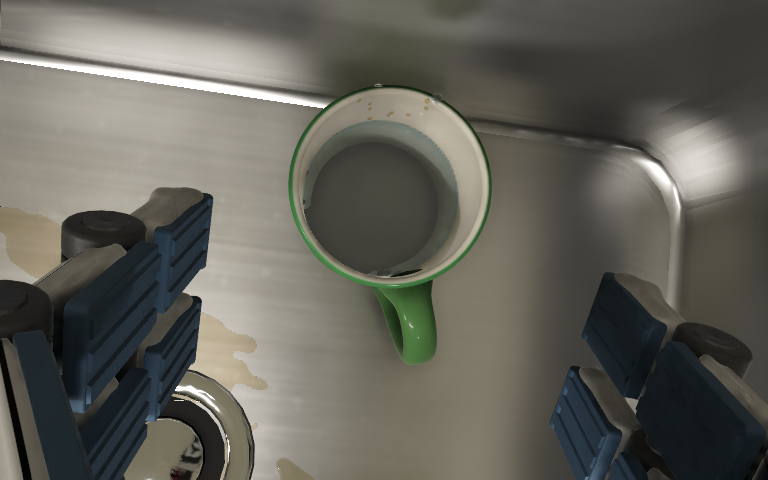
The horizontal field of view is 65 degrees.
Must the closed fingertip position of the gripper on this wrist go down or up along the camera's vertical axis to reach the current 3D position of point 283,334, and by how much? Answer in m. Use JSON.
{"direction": "down", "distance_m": 0.027}

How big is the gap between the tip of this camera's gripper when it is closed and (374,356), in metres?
0.180

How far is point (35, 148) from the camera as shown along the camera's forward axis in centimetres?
30.9

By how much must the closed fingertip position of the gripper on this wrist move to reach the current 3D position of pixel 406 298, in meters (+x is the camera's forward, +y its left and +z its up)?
(0.094, -0.007, 0.000)

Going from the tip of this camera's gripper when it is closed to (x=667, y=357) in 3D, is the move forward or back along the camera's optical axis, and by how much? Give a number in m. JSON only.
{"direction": "back", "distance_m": 0.029}

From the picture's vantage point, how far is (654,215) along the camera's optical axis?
346mm

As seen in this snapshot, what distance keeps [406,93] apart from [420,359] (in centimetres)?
10.9

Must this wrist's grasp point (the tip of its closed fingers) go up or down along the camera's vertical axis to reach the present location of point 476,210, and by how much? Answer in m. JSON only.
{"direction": "up", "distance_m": 0.035}

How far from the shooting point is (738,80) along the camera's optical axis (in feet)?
0.822

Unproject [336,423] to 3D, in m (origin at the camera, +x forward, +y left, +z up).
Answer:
(0.318, 0.025, -0.097)

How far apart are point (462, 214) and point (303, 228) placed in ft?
0.243

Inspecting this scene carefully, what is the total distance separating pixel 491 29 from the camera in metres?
0.231

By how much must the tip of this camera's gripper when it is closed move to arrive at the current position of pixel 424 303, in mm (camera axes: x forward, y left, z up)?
(94, -14, -2)

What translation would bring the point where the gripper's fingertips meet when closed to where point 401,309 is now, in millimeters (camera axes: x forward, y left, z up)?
(94, -5, -4)

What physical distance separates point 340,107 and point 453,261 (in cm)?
7.4

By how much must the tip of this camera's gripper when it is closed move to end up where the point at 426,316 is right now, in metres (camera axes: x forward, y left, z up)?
(0.093, -0.015, -0.007)

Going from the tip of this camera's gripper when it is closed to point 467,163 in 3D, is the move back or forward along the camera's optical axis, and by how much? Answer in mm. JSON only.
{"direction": "forward", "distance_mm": 105}

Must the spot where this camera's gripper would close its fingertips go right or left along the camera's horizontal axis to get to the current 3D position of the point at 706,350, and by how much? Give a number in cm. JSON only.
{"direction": "right", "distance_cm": 6.1}

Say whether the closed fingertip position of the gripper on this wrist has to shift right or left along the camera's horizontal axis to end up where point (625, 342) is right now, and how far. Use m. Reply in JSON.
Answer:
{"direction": "right", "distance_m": 0.052}

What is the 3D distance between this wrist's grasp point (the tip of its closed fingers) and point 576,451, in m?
0.054
